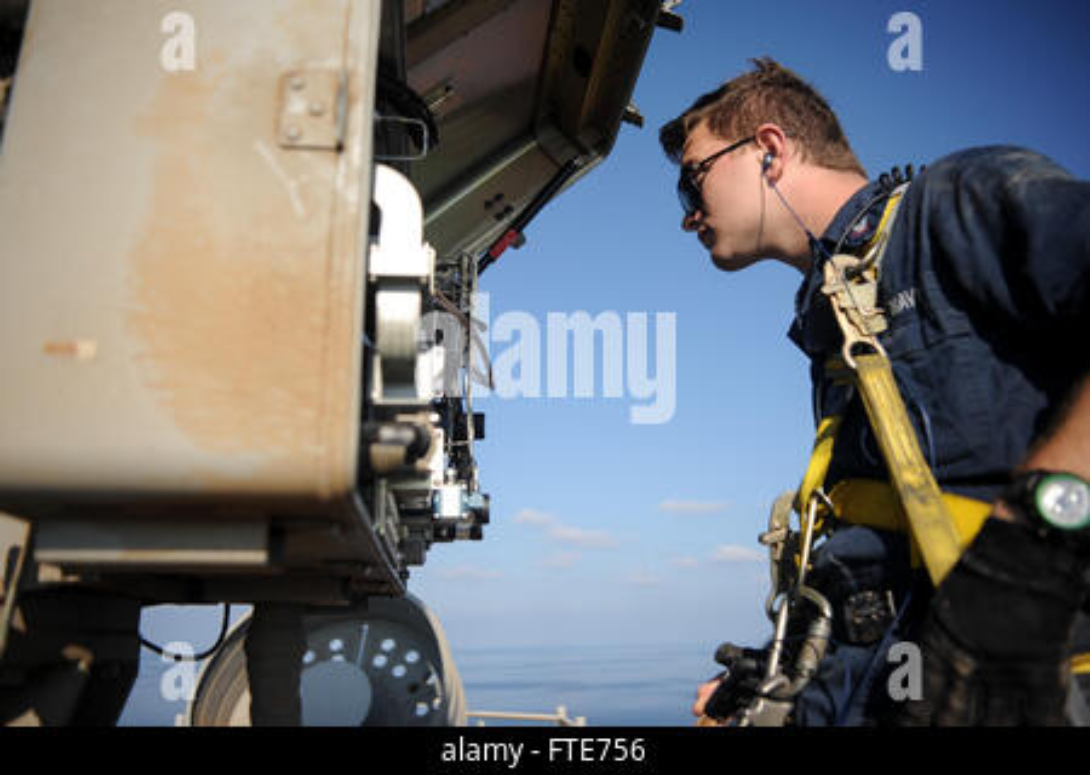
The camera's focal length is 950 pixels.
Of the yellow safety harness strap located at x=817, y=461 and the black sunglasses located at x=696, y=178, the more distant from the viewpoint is the black sunglasses.
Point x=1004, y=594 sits 93.4 centimeters from the camera.
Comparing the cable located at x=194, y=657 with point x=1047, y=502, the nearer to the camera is point x=1047, y=502.
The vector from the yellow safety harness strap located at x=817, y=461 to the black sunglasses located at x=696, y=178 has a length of 51.8 centimeters.
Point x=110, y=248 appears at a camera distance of 94.9 centimeters.
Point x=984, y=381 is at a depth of 109.2 centimeters.
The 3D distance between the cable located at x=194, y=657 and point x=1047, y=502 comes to 122.5 centimeters.
